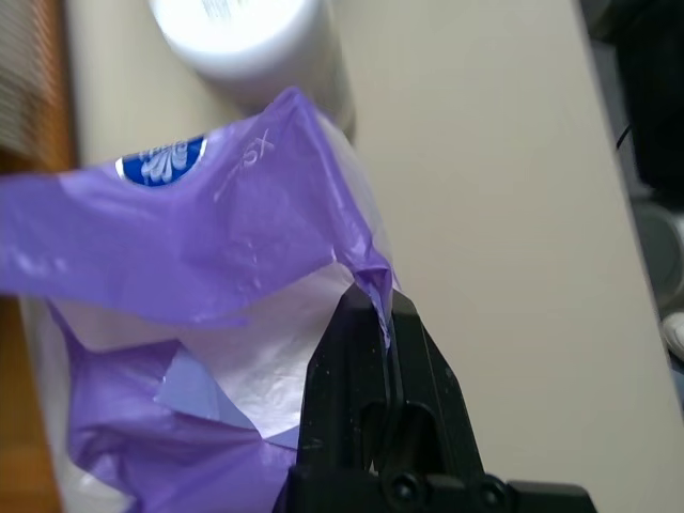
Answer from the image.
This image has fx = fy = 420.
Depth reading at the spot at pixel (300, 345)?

approximately 113 mm

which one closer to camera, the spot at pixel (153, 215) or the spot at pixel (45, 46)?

the spot at pixel (153, 215)

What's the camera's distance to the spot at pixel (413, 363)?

approximately 75 mm

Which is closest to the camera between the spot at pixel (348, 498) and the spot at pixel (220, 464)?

the spot at pixel (348, 498)

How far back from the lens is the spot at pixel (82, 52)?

approximately 266 mm

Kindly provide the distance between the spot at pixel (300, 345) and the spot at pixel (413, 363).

approximately 44 mm

